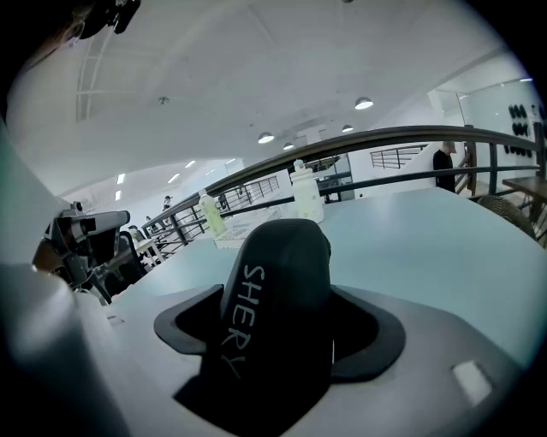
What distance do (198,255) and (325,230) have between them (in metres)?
0.459

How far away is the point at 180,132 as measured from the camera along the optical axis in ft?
8.335

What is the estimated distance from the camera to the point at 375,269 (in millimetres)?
169

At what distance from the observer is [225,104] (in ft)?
9.252

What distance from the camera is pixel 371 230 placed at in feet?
0.878

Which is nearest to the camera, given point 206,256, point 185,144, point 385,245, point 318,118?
point 385,245

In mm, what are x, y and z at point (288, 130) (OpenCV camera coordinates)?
(727, -4351, 5711)

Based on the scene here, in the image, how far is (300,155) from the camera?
57.5cm

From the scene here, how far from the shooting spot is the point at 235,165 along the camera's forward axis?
5696 millimetres

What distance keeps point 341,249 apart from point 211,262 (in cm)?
36.2

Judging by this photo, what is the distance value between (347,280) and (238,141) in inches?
216.43

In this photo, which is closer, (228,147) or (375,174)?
(228,147)

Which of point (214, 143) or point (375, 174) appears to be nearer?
point (214, 143)

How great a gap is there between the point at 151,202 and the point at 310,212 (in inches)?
333.19

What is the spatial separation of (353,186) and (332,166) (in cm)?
755.7

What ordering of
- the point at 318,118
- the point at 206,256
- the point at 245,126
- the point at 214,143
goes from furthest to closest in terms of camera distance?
the point at 318,118, the point at 245,126, the point at 214,143, the point at 206,256

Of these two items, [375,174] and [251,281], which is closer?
[251,281]

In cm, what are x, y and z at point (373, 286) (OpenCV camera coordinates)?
(14.2, 9.6, 14.4)

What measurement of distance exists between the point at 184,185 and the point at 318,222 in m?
8.903

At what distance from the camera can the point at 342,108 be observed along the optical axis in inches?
164.10

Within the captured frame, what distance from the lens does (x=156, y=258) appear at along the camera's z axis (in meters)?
2.515

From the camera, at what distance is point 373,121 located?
4227 mm

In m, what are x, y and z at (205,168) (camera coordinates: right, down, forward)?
(-3.623, -2.657, 6.205)
